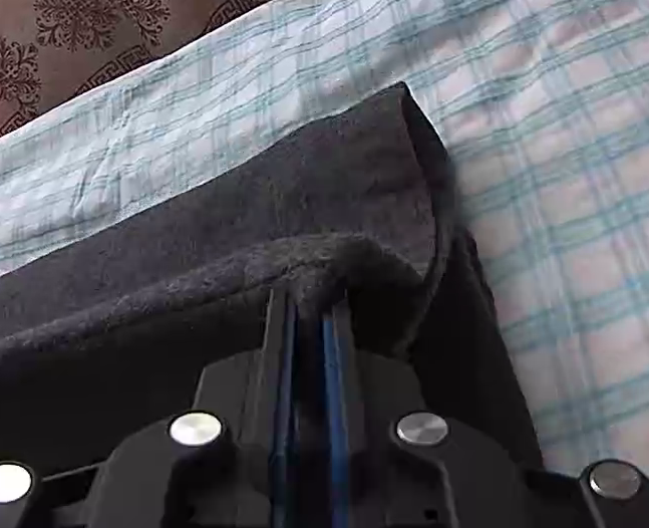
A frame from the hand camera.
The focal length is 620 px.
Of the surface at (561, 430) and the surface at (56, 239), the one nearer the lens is the surface at (561, 430).
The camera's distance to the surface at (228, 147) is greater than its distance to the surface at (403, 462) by 11 in.
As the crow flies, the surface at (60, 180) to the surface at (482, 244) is 14 in.
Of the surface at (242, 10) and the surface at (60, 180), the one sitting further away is the surface at (242, 10).
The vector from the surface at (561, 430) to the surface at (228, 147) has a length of 10 in.
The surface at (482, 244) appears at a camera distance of 9 in.
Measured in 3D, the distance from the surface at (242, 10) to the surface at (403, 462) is 29 in.
